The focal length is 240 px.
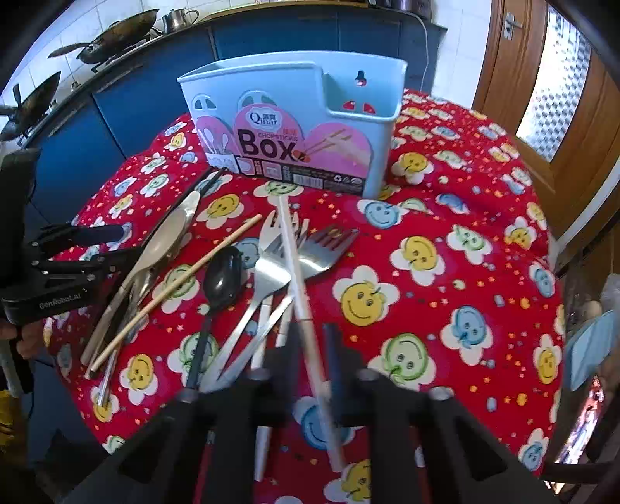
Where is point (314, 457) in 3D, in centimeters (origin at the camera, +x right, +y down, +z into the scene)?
(0.2, 9.9, 9.7)

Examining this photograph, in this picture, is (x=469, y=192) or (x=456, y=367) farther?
(x=469, y=192)

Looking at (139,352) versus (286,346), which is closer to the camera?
(286,346)

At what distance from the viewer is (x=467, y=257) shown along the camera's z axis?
0.15 m

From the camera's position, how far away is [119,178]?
24.5 cm

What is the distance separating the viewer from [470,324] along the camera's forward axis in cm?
12.4

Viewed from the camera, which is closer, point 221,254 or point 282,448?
point 282,448

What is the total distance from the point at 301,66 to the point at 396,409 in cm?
17.6

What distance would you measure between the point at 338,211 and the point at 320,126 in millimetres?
66

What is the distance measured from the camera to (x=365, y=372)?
8.0 cm

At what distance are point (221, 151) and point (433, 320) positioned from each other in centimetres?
22.7

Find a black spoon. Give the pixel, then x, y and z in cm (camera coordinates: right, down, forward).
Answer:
[223,277], at (-5.5, 0.5, 14.2)

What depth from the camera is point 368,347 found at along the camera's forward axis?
12.5 centimetres

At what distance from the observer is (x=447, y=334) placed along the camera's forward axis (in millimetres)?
124

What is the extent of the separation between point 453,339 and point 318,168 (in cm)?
15.8

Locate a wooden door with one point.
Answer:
(543, 97)

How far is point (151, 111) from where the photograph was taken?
46.5 cm

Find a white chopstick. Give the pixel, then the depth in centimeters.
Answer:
(298, 279), 13.8 centimeters

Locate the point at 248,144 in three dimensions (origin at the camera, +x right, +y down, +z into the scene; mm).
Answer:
(-52, -105, 176)

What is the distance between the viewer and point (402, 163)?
20.5 cm
